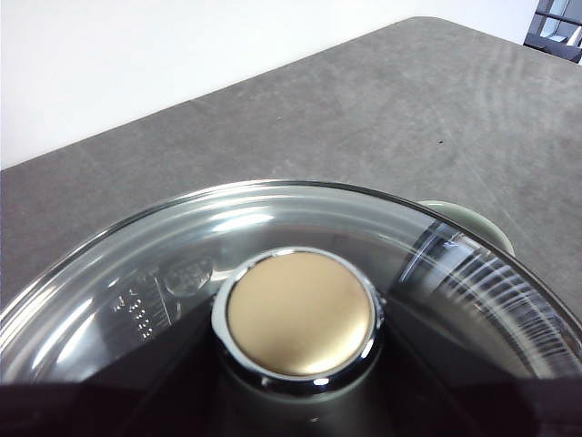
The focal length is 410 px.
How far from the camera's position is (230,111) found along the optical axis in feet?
1.84

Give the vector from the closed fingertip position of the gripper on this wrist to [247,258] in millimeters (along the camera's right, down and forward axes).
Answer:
(-21, -10, 41)

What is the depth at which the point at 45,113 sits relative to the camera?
1.515ft

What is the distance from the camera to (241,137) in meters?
0.52

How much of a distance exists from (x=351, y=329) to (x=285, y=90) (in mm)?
551

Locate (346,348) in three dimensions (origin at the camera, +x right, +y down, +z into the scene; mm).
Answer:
(11, 30, 96)

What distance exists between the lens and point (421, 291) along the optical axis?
0.540 ft

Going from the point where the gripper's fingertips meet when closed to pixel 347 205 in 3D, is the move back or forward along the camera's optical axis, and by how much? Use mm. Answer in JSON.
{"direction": "forward", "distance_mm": 49}

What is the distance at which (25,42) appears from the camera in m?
0.41

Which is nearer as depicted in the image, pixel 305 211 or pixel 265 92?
pixel 305 211

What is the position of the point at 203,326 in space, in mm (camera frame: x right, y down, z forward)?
(-24, 28, 107)

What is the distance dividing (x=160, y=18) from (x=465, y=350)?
523 mm

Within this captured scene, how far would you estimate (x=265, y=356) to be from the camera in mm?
95

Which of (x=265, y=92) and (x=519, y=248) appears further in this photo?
(x=265, y=92)

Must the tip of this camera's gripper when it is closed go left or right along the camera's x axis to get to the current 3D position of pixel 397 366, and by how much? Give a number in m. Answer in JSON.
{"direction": "right", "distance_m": 0.026}

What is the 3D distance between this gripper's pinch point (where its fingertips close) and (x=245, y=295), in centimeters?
3.1

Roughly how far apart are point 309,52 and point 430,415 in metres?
0.68

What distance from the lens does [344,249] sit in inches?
6.91

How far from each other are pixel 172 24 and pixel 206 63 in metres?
0.07

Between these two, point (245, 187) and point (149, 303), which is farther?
point (245, 187)

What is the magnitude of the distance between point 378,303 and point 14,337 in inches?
4.82

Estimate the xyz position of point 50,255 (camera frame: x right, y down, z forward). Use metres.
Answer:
(-0.226, 0.033, 0.380)

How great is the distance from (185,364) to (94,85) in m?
0.48

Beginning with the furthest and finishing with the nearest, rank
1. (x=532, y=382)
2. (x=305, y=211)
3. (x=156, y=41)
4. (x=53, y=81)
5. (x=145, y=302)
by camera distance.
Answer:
(x=156, y=41) → (x=53, y=81) → (x=305, y=211) → (x=145, y=302) → (x=532, y=382)

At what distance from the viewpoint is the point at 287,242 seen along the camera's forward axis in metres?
0.18

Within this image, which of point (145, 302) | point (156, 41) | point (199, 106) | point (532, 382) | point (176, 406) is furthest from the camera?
point (199, 106)

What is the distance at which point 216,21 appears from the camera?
1.795ft
